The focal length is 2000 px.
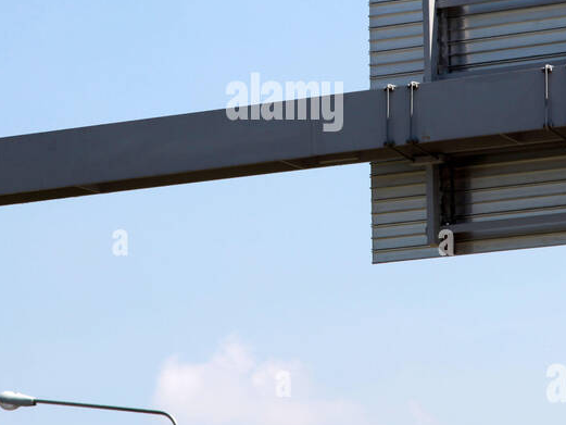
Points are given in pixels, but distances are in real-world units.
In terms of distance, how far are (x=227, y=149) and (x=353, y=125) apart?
1.13m

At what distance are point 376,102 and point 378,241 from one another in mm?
1059

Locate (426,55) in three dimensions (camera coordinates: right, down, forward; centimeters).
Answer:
(108, -117, 1497)

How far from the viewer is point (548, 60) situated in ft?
48.6

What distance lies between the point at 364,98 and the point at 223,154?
4.25 ft

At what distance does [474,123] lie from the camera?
579 inches

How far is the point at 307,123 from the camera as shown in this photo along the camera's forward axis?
15.4 metres

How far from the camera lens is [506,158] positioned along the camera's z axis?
49.3ft

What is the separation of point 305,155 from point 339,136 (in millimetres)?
355

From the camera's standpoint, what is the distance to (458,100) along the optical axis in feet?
48.5

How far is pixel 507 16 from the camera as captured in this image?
14946mm

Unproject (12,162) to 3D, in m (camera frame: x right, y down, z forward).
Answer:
(-2.24, -0.41, 16.51)

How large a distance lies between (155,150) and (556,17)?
3.43 meters

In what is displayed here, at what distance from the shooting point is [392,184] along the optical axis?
15359 millimetres

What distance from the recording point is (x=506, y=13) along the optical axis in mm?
14945

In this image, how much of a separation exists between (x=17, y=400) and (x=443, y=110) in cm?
1515

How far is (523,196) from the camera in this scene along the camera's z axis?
49.0 feet

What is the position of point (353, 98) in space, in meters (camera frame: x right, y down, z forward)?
(0.54, -0.87, 15.26)
